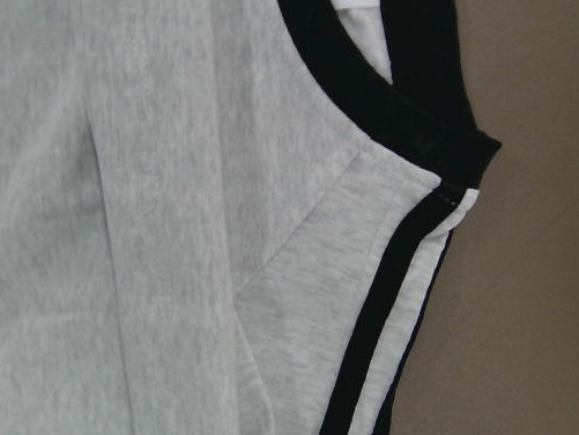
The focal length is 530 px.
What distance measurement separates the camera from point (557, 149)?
0.220m

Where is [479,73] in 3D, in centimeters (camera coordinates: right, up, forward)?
(7.6, 5.8, 21.5)

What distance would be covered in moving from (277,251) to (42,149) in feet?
0.327

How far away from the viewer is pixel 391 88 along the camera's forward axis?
21.1 centimetres

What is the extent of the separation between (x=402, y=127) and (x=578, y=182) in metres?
0.078

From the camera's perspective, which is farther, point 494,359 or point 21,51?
point 494,359

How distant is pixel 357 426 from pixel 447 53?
0.154 meters

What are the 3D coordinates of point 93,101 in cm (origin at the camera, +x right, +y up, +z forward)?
(-7.5, 4.4, 20.3)

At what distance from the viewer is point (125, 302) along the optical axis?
0.685ft

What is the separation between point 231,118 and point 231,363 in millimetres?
96

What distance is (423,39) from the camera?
21.2cm

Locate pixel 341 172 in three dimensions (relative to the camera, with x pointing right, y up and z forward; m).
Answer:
(0.021, 0.018, 0.213)

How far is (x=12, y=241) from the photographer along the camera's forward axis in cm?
20.7

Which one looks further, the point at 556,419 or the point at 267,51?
the point at 556,419

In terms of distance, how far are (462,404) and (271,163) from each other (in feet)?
0.422

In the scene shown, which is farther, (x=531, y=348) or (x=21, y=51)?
(x=531, y=348)

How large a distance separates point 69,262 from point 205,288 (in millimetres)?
54

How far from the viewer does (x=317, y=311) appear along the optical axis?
215 mm

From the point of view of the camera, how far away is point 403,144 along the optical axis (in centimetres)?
21.2

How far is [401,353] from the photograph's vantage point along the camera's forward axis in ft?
0.709

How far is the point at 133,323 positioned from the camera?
0.686 ft
